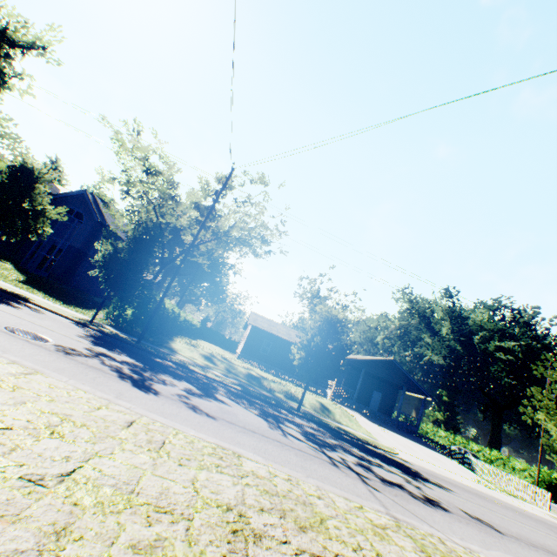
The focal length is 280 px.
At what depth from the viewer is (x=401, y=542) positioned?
460 centimetres

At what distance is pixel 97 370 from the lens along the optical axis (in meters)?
7.10

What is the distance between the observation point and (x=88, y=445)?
11.6 ft

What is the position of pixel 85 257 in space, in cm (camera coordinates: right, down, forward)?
(-1879, -208, 2714)

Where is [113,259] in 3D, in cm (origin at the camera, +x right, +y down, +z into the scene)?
(-853, -97, 1441)

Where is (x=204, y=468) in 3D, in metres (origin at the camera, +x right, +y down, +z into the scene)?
(-1.11, 2.86, 4.19)

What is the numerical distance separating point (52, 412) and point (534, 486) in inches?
1211

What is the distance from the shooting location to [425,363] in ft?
252

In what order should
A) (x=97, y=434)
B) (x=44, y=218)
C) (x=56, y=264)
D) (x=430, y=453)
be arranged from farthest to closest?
(x=56, y=264) → (x=430, y=453) → (x=44, y=218) → (x=97, y=434)

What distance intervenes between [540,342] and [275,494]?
81.7 meters

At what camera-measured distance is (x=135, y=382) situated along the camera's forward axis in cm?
744

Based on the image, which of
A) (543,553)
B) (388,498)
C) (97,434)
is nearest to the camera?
(97,434)

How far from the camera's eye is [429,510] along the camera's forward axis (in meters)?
7.34

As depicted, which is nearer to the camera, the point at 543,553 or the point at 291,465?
the point at 291,465

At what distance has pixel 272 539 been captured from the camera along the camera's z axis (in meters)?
3.28

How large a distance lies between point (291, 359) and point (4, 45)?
32.1 m

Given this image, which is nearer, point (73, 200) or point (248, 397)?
point (248, 397)

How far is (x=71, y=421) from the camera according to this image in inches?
154

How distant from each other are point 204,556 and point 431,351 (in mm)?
82826

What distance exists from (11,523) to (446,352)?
78.4 meters

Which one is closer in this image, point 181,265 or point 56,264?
point 181,265

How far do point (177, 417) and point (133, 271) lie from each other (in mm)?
11046

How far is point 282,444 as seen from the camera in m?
7.61
